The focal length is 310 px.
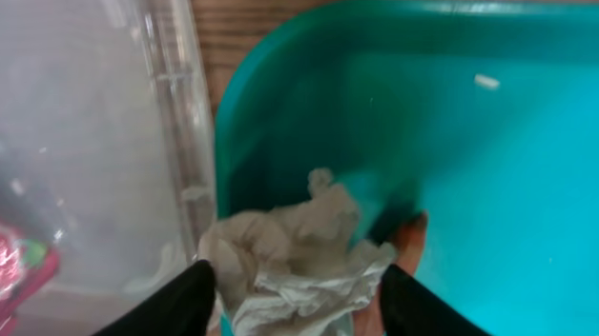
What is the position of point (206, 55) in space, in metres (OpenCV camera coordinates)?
(-0.034, -0.041, 0.112)

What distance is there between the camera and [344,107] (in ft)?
0.35

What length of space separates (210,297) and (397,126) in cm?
8.1

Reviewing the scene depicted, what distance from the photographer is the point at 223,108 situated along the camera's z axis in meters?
0.10

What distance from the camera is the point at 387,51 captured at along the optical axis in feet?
0.32

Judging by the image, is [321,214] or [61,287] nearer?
[321,214]

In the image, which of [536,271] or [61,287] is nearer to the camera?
[536,271]

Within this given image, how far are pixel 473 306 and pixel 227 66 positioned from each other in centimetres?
13.5

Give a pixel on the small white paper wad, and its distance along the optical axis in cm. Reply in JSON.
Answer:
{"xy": [296, 254], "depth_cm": 9.2}

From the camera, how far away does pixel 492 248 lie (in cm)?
11.5

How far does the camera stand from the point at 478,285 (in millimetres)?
122

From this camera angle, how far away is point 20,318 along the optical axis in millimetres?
192

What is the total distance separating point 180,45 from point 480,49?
3.88 inches

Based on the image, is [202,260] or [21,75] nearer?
[202,260]

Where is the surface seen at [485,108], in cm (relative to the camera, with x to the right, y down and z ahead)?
(6.0, -1.9, 9.9)

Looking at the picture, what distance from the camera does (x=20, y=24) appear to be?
4.77 inches

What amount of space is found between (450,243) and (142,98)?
13.3cm

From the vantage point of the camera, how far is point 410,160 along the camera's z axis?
0.11m
